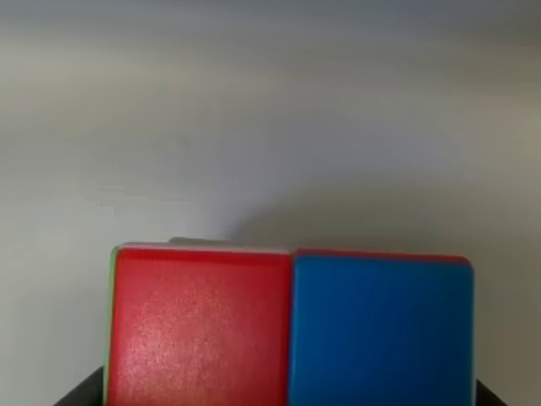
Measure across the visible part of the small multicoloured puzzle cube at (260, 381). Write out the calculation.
Real span ≈ 4.9 cm
Endpoints: (107, 381), (472, 381)
Apparent span = 472 - 107 = 365 px
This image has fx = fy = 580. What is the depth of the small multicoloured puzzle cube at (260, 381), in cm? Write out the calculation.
Depth = focal length × real span / apparent span = 580 × 4.9 / 365 = 7.8 cm
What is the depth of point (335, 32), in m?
0.174
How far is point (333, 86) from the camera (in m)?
0.167
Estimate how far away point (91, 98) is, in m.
0.162
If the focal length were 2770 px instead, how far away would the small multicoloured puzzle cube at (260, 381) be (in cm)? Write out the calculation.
Depth = focal length × real span / apparent span = 2770 × 4.9 / 365 = 37.2 cm
